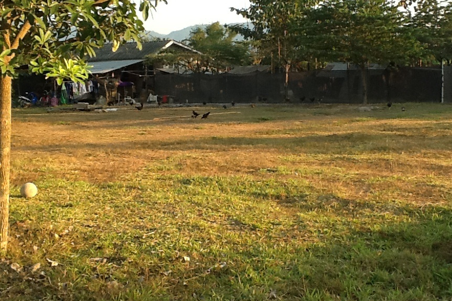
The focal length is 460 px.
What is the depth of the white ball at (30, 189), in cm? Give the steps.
Opposite edges: (20, 190), (38, 190)
Physical size ≈ 17.4 cm
Apparent size = 38 − 20 = 18 px
Depth = focal length × physical size ÷ apparent size = 460 × 17.4 ÷ 18 = 444.7 cm
